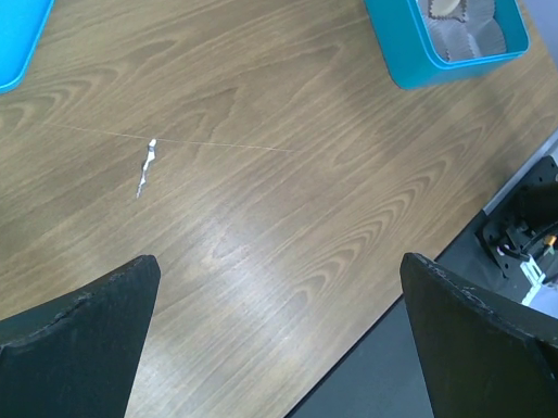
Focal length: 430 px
What is the depth value of the spot at pixel (86, 138)? Round it. -> about 30cm
If I drew a straight line from the spot at pixel (98, 206) to the spot at pixel (116, 36), how long would it be? Round it. -> about 14cm
Which of the spot at pixel (312, 98) and the spot at pixel (116, 36) is at the front, depth-wise? -> the spot at pixel (116, 36)
quick q: the spot at pixel (371, 138) farther from cam than the spot at pixel (135, 156)? Answer yes or no. -> yes
Tell me the distance from the viewpoint to the spot at pixel (248, 124). Round it. -> about 37cm
